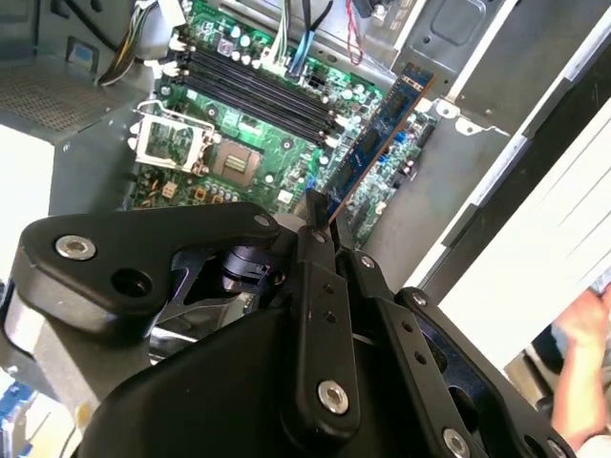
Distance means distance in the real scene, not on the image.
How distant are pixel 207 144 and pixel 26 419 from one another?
0.35 meters

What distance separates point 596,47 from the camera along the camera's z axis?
0.18 meters

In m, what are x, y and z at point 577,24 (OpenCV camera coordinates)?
(0.164, -0.123, 0.226)

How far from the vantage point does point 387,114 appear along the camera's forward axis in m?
0.14

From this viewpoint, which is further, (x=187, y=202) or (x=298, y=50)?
(x=187, y=202)

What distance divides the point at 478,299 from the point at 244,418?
18.77 inches

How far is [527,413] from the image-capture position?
8.6 centimetres

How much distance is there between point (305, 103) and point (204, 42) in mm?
98

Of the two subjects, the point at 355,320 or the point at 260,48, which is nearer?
the point at 355,320

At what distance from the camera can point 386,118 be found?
0.14 m

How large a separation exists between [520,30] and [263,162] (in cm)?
23.7

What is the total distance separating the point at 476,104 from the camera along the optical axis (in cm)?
29.9

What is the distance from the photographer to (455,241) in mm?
235

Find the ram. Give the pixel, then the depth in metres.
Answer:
(382,133), 0.139 metres

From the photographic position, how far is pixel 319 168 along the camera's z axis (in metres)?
0.37

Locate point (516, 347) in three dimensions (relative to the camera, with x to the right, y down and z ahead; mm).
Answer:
(294, 166, 520)

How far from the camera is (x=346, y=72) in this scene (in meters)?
0.33

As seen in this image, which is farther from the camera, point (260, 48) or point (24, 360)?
point (260, 48)
